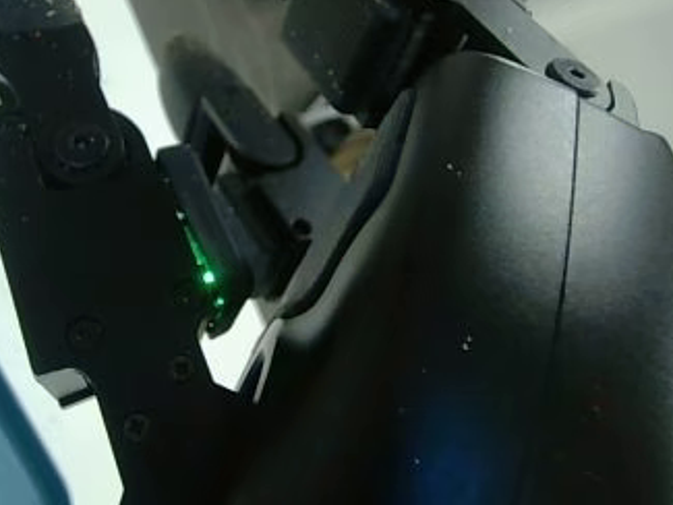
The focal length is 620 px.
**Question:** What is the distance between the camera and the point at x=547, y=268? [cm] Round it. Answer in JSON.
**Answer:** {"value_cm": 7}

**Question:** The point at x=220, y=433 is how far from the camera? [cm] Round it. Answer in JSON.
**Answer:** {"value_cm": 7}

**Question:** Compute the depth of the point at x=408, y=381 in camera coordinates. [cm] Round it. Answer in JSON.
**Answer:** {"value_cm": 6}

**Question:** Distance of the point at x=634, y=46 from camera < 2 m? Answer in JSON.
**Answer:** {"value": false}

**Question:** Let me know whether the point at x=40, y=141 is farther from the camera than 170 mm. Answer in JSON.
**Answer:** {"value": false}

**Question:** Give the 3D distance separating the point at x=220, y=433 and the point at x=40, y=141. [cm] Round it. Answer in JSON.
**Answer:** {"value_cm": 4}

